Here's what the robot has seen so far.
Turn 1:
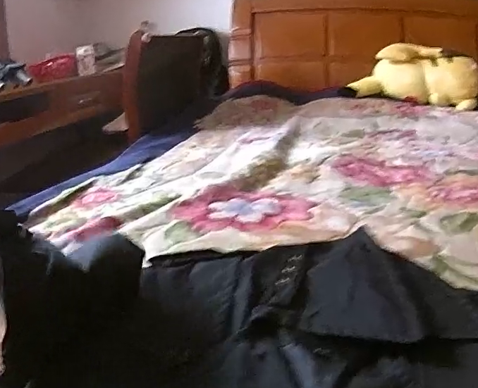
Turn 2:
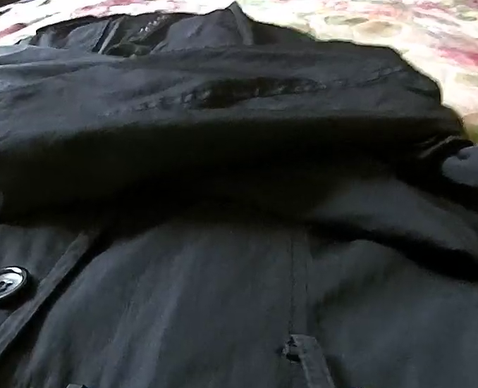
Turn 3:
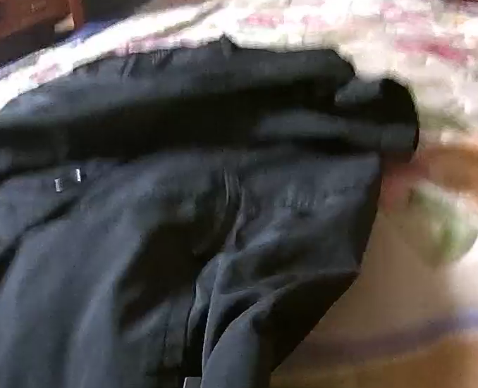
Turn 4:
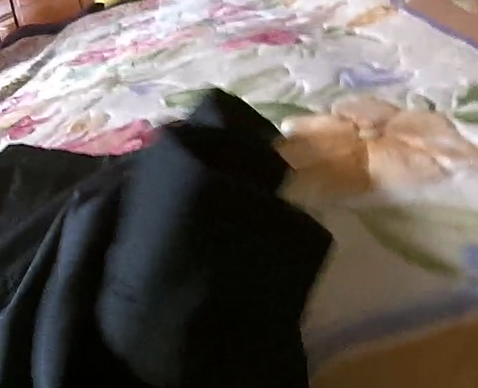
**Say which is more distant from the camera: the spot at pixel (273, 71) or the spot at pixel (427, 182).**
the spot at pixel (273, 71)

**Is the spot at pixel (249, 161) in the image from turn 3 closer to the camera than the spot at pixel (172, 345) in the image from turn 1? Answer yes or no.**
yes

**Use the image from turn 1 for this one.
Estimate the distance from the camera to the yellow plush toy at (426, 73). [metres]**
1.3 m

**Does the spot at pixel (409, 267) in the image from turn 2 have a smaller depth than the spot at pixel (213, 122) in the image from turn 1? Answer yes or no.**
yes

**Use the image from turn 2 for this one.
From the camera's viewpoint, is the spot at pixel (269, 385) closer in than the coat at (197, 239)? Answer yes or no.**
yes

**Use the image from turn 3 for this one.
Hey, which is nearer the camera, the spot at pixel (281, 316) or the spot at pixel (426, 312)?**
the spot at pixel (281, 316)

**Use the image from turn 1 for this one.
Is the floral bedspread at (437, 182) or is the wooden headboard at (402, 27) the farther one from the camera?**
the wooden headboard

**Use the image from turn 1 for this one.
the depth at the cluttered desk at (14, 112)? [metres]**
1.3 m

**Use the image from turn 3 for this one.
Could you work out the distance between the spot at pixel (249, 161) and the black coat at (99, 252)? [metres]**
0.1 m

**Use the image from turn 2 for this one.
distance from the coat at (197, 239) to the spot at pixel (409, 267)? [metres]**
0.1 m

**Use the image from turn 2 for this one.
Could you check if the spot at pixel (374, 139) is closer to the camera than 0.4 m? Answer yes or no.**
yes

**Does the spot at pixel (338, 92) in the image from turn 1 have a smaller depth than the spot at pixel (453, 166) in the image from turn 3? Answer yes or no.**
no

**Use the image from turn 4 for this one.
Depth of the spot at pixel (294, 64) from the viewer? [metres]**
0.5 m

